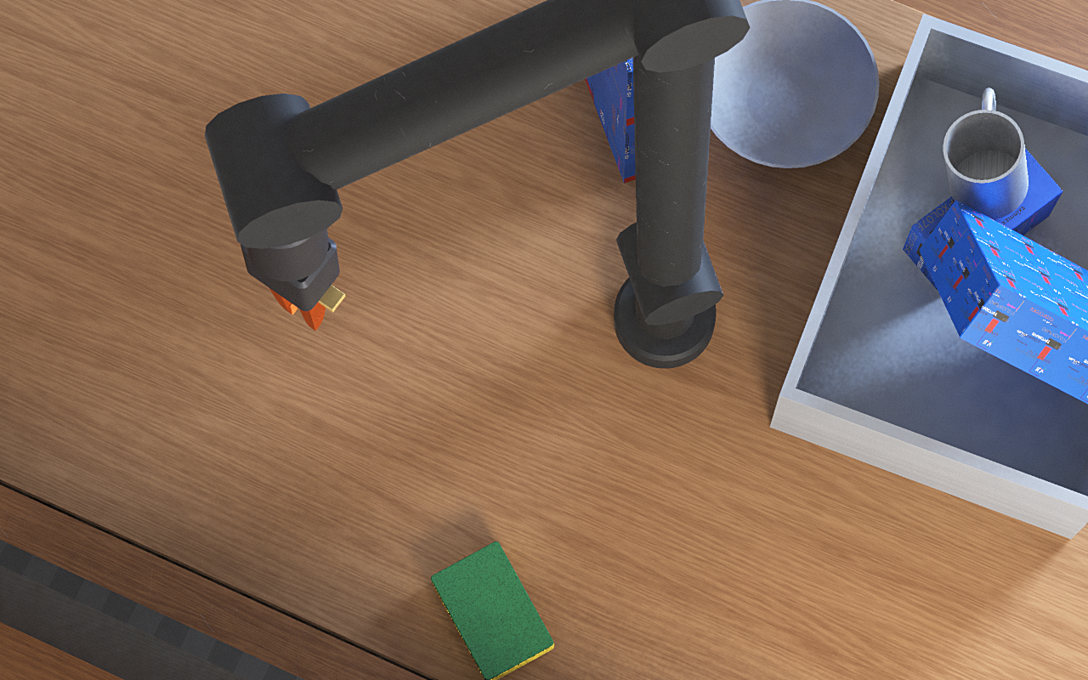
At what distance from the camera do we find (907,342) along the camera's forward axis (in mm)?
2281

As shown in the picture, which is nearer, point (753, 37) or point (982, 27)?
point (753, 37)

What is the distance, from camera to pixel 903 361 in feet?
7.466

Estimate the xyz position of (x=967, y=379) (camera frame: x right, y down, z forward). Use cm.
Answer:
(40.5, 3.8, 227.0)

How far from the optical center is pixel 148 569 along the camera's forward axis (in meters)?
3.118

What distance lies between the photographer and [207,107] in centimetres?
236.5

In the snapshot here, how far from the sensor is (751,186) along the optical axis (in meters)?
2.331

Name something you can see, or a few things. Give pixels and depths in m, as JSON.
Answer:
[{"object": "mug", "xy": [987, 161], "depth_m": 2.243}, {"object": "sponge", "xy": [492, 612], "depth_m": 2.192}]

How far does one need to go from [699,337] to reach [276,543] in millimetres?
445

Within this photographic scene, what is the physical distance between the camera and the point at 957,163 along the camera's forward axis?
2.240 meters

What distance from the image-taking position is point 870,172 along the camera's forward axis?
2205mm

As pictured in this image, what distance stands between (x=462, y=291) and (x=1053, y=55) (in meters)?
1.304

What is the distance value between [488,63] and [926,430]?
0.857 m

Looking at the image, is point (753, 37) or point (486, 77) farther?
point (753, 37)

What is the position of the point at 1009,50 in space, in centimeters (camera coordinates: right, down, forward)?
(43.8, -27.2, 223.6)

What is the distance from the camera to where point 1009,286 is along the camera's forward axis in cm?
206.0

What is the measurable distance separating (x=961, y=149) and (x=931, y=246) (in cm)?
10.2

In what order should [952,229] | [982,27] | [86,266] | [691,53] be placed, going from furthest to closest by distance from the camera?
[982,27]
[86,266]
[952,229]
[691,53]
